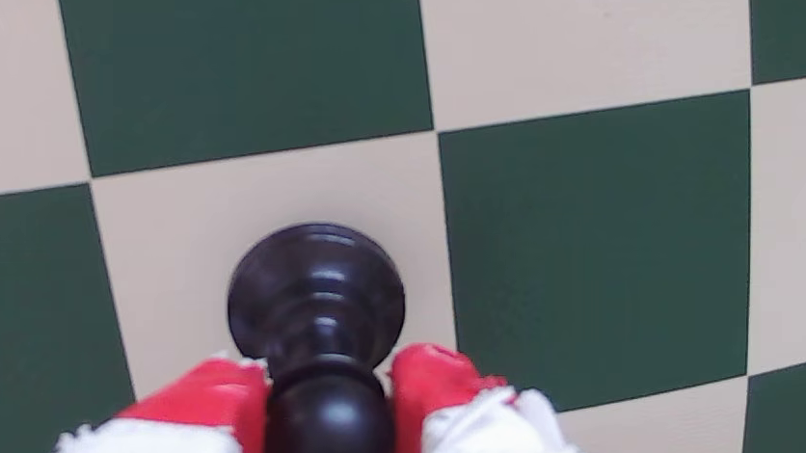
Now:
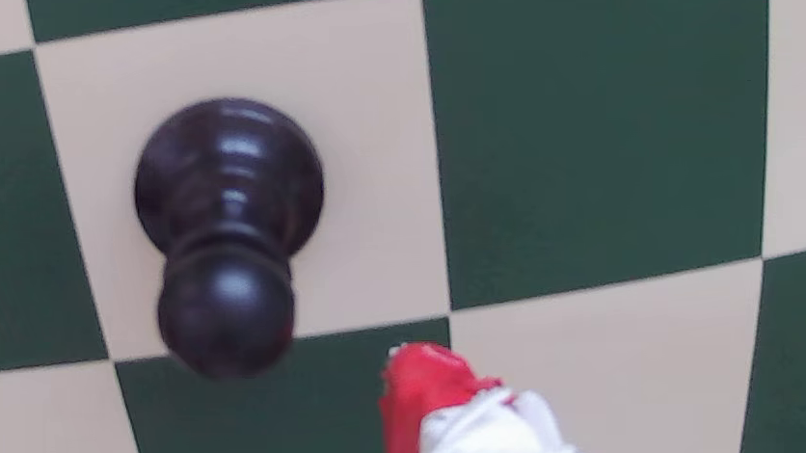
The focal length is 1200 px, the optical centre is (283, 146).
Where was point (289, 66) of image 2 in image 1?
[319, 202]
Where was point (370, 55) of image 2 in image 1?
[395, 192]
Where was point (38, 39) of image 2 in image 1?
[94, 174]
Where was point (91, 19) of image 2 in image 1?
[146, 156]
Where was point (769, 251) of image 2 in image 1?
[754, 368]
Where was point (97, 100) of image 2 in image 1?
[146, 231]
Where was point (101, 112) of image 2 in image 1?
[150, 241]
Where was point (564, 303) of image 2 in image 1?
[565, 418]
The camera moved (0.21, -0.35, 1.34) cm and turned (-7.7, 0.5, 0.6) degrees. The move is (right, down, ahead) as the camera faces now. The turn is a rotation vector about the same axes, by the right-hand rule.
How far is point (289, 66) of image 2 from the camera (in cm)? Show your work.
In image 1: (319, 202)
Lens distortion: small
With the camera's turn undone = (319, 202) rotated by (7.7, -0.5, -0.6) degrees = (308, 40)
Shift in y = 40 − 66 = -26 px
Pixels from centre = 40 − 146 = -106 px
Depth = (focal length × move down − pixels from centre × move ahead) / shift = (1200 × (-0.35) − (-106) × 1.34) / (-26) = (-420 − (-142.04)) / (-26) = -277.96 / (-26) = 10.7 cm
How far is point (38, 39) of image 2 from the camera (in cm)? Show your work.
In image 1: (94, 174)
Lens distortion: small
With the camera's turn undone = (94, 174) rotated by (7.7, -0.5, -0.6) degrees = (82, 14)
Shift in x = 82 − 38 = 44 px
Pixels from centre = 82 − 283 = -201 px
Depth = (focal length × move right − pixels from centre × move ahead) / shift = (1200 × 0.21 − (-201) × 1.34) / 44 = (252 − (-269.34)) / 44 = 521.34 / 44 = 11.8 cm
